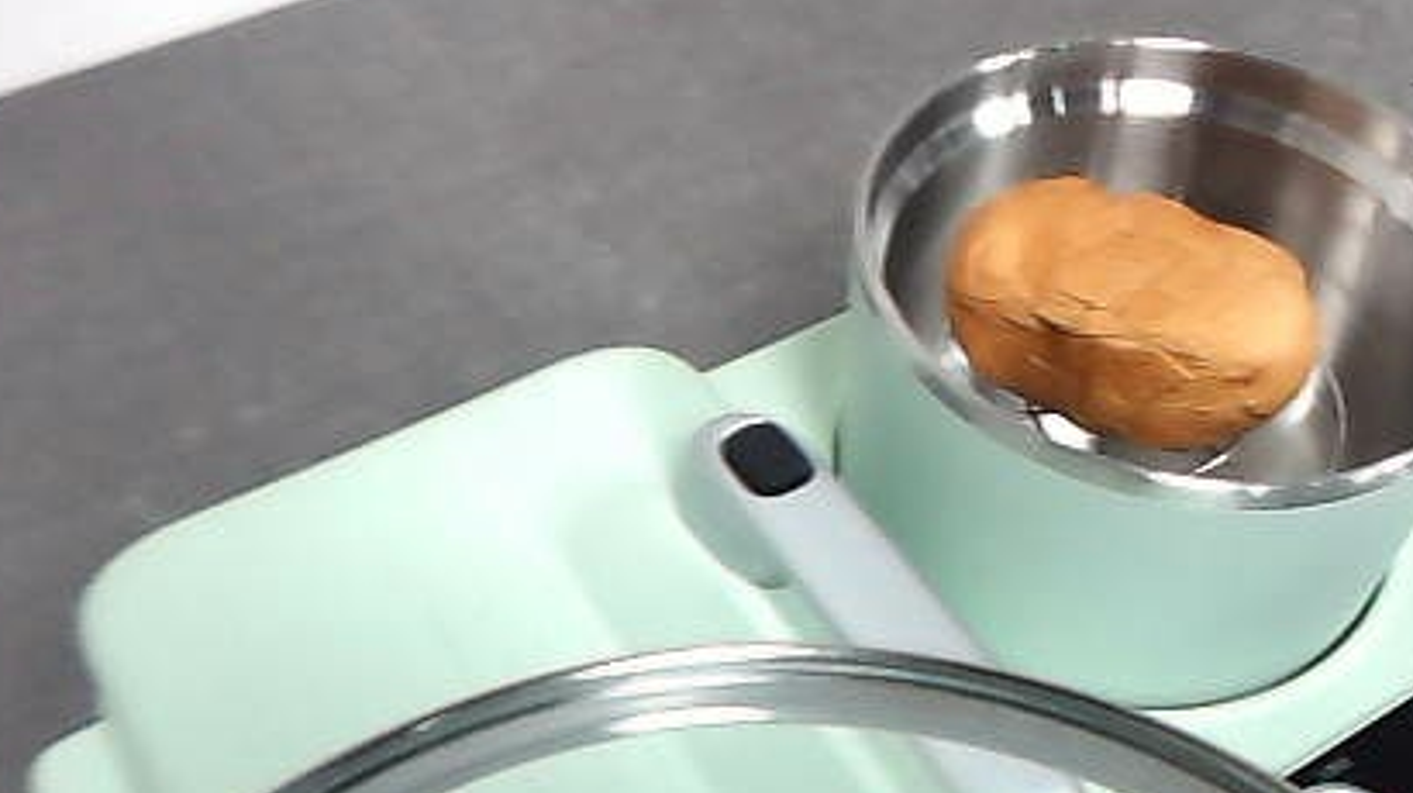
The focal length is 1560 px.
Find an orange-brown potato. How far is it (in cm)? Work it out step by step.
Position in the image: (1135, 312)
Opposite edges: (948, 256), (1314, 378)
Size in the image = sqrt((1314 - 948)^2 + (378 - 256)^2) = 386 px
True size ≈ 9.3 cm
Distance from the camera = focal length * true size / size in the image = 1560 * 9.3 / 386 = 37.6 cm
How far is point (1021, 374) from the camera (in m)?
0.383
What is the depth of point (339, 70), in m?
0.625
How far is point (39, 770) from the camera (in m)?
0.348
